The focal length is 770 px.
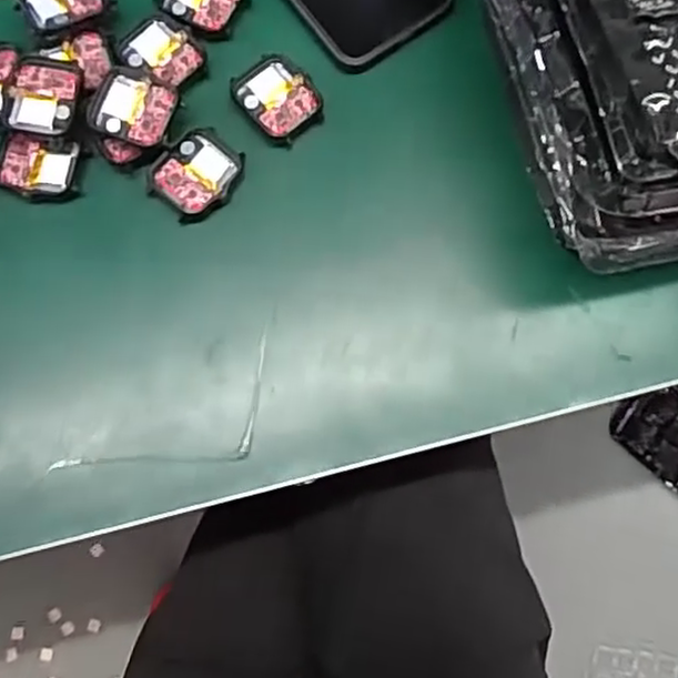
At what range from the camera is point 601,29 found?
293mm

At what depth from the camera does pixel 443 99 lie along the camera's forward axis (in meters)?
0.418

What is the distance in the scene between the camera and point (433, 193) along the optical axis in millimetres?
409

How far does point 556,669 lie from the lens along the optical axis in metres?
1.053

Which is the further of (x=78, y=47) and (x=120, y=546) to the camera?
(x=120, y=546)

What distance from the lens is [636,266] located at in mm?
407

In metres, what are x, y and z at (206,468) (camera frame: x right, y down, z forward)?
(-0.065, 0.064, 0.380)

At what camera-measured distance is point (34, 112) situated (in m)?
0.391

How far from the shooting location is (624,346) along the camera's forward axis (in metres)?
0.400

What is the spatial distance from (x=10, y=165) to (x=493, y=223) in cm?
25.5

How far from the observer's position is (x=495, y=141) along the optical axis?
41.5 cm

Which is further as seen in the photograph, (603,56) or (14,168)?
(14,168)

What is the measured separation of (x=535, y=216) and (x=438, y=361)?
0.094 meters

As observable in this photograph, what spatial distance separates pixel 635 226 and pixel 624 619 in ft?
2.862

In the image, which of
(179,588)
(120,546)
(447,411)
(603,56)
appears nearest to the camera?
(603,56)

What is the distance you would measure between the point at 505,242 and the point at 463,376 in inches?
2.96

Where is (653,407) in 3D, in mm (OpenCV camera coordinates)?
(446, 97, 1112)

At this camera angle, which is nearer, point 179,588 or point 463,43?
point 463,43

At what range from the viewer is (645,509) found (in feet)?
3.574

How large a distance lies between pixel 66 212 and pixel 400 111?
0.186m

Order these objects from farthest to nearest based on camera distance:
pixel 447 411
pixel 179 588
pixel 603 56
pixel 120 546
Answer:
pixel 120 546, pixel 179 588, pixel 447 411, pixel 603 56

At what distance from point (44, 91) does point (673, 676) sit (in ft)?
3.495

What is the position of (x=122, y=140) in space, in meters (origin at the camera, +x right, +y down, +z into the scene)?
(-0.112, -0.103, 0.394)
